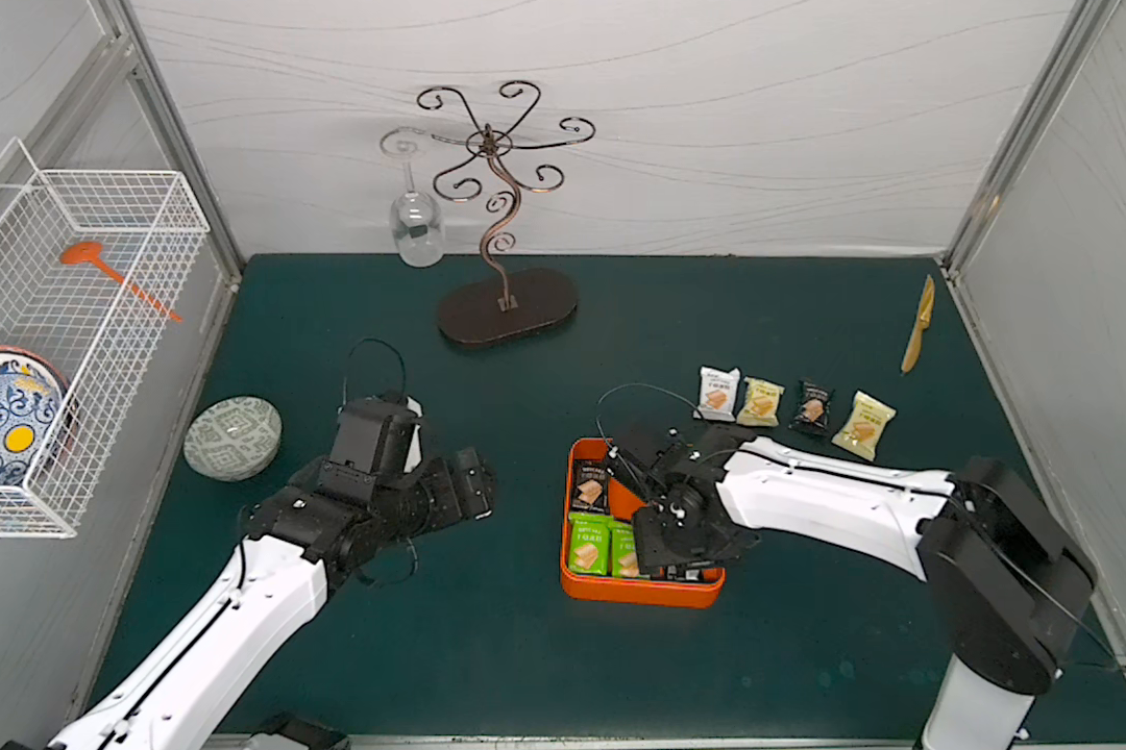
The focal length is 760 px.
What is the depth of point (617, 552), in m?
0.89
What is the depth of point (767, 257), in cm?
126.7
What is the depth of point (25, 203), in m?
0.75
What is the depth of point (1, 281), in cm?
71.9
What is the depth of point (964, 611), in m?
0.48
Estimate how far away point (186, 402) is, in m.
1.12
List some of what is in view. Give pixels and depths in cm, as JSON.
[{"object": "orange plastic spoon", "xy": [84, 254], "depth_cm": 79.4}, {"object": "green patterned ceramic bowl", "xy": [231, 439], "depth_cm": 100.2}, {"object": "brown metal glass stand", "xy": [494, 314], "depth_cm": 114.9}, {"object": "wooden knife", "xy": [911, 355], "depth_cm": 111.8}]
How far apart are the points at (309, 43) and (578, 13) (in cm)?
35.0
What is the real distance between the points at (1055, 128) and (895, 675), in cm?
75.1
